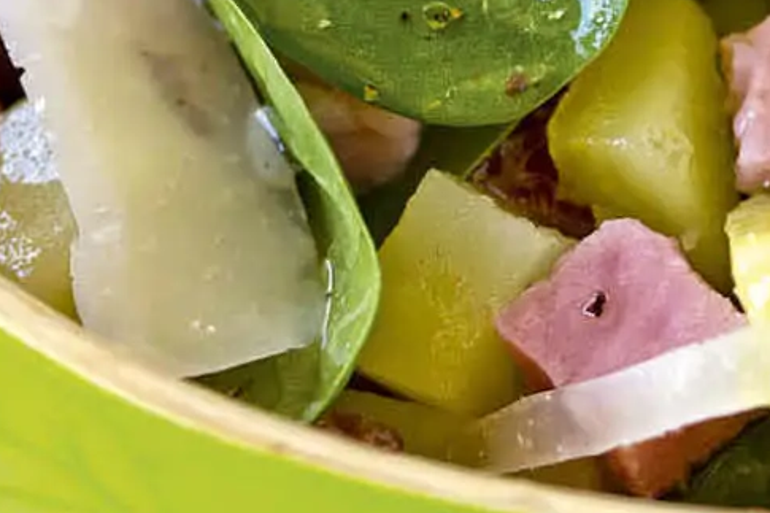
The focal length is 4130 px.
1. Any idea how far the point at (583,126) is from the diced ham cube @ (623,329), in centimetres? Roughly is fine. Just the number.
2
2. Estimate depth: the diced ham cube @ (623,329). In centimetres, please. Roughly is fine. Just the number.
29
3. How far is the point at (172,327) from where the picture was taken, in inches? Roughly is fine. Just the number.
12
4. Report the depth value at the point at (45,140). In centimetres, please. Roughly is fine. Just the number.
31
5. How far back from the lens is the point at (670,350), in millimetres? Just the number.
288
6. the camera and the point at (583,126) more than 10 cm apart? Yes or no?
yes
